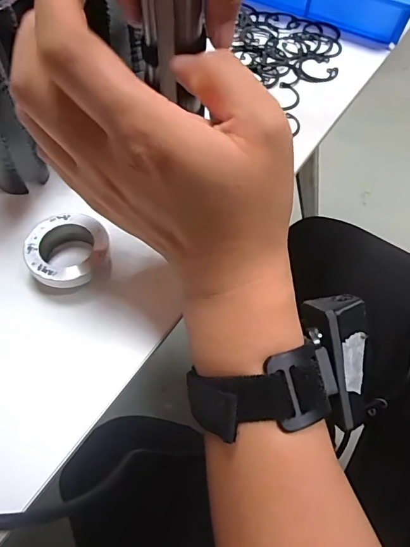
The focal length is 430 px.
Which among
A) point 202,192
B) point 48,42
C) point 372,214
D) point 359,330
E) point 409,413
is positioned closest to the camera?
point 48,42

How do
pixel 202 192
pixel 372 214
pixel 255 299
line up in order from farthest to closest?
1. pixel 372 214
2. pixel 255 299
3. pixel 202 192

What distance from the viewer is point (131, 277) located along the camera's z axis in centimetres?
26.2

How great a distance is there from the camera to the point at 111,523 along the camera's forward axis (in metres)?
0.421

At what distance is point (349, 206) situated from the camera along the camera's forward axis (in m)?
1.266

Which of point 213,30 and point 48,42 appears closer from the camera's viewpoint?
point 48,42

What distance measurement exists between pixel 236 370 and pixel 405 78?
5.231ft

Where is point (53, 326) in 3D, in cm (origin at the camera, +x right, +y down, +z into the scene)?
(-9.1, 3.2, 25.6)

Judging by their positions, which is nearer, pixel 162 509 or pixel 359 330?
pixel 359 330

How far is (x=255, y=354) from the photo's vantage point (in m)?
0.196

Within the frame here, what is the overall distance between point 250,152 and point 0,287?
0.177 meters

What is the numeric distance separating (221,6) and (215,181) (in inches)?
3.84

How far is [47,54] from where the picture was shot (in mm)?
151

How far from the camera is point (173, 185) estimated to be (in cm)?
17.6

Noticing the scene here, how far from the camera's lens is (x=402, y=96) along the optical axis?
1.467 m

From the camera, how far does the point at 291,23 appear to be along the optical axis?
1.388 ft

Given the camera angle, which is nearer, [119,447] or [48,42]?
[48,42]

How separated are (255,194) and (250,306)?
51mm

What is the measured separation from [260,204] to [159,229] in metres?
0.047

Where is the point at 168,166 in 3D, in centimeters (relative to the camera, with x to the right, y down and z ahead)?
(-1.4, -4.2, 17.0)

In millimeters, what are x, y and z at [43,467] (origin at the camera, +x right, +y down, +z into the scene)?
(-80, 96, 211)

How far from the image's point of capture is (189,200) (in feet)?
0.590
